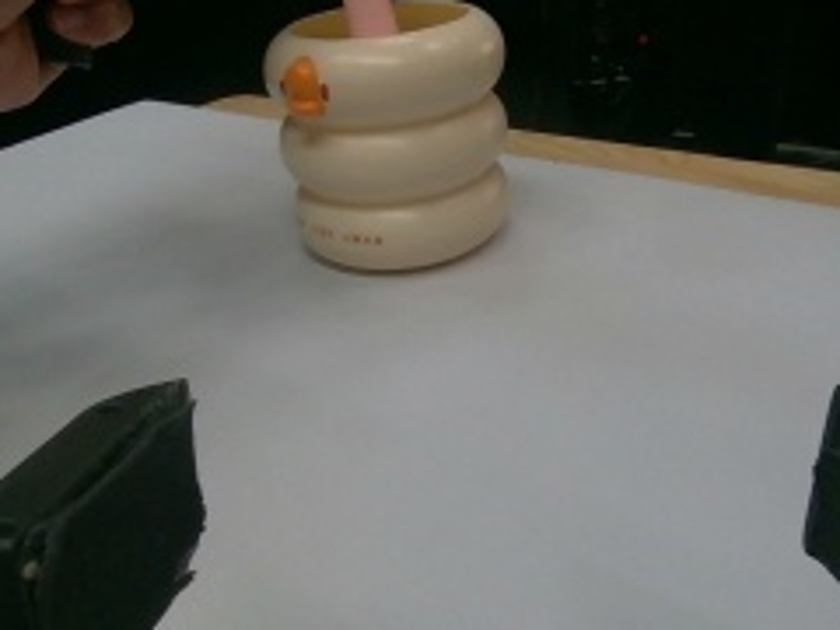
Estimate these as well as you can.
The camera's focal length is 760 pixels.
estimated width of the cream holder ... 3.8 inches
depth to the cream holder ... 12.0 inches
